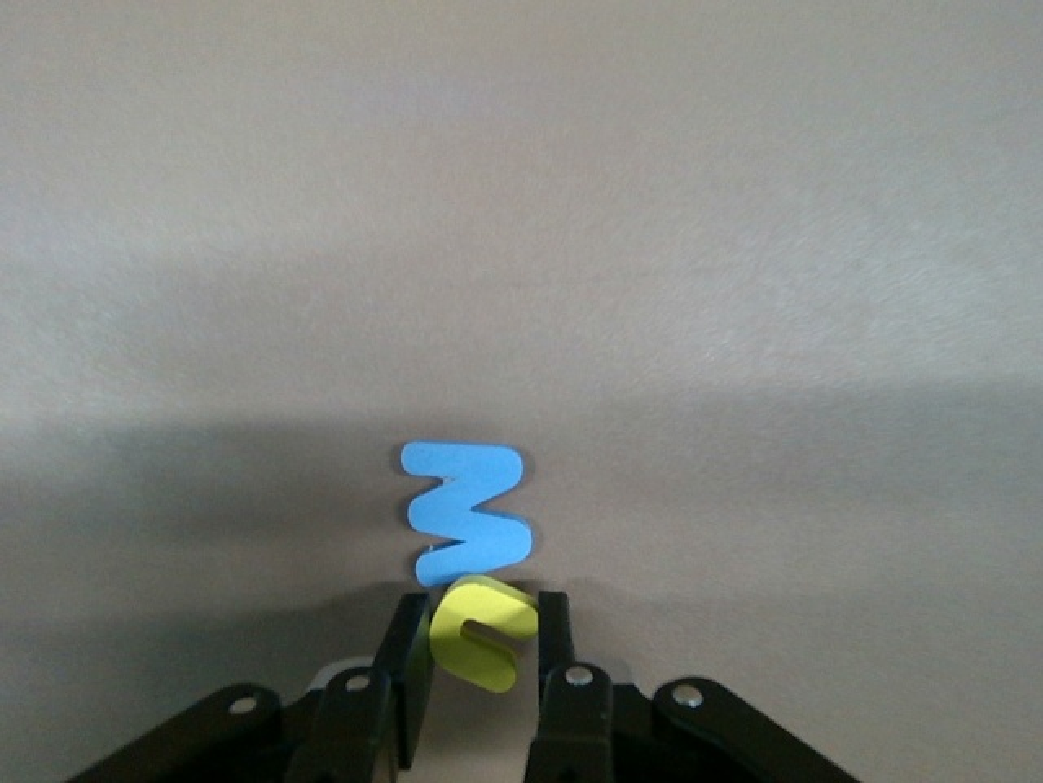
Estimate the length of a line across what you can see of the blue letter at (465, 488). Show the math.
True size ≈ 3.5 cm
Edges: (459, 442), (476, 573)
Size in pixels = √((476 − 459)² + (573 − 442)²) = 132 px
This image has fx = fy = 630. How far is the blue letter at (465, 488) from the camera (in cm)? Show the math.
Depth = focal length × true size ÷ size in pixels = 630 × 3.5 ÷ 132 = 16.7 cm
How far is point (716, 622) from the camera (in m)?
0.17
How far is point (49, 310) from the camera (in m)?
0.18
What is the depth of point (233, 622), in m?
0.18
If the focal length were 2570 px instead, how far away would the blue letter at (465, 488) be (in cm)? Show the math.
Depth = focal length × true size ÷ size in pixels = 2570 × 3.5 ÷ 132 = 68.1 cm
